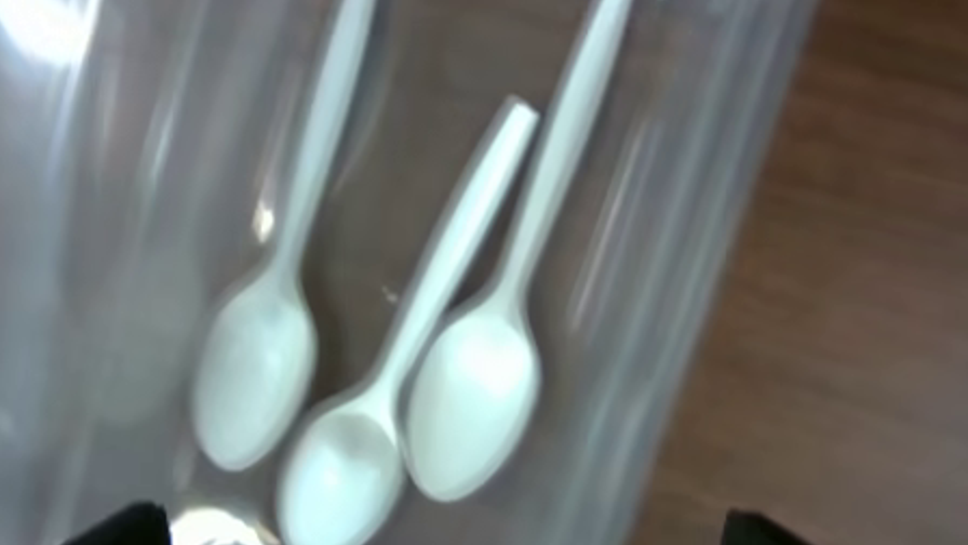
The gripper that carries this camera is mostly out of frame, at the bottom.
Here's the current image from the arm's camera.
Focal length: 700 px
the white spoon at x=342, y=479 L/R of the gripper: left
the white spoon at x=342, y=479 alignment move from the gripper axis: left by 3.3 cm and down by 8.2 cm
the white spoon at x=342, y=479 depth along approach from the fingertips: 10.9 cm
